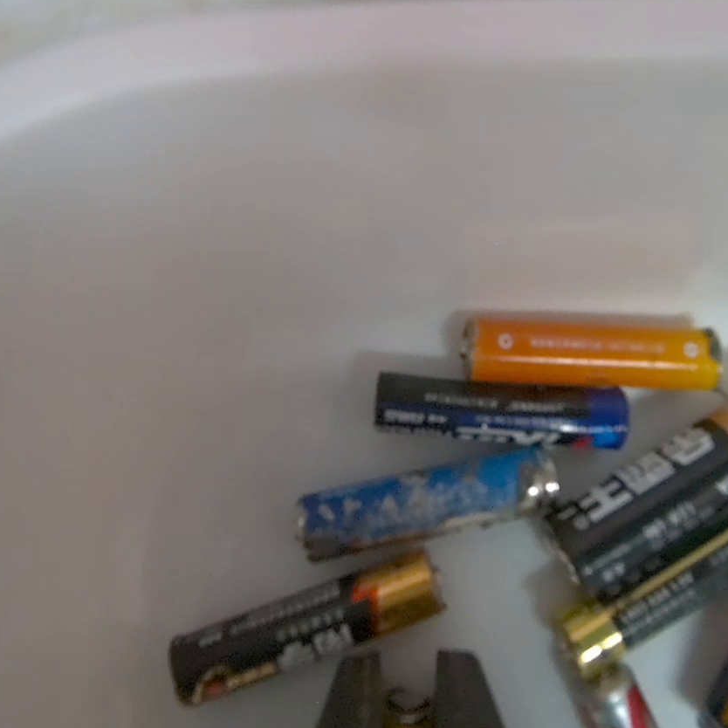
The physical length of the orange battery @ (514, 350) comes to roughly 0.044 meters.
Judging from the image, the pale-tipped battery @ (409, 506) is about 0.045 meters long.
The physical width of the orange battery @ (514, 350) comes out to 0.011 meters.
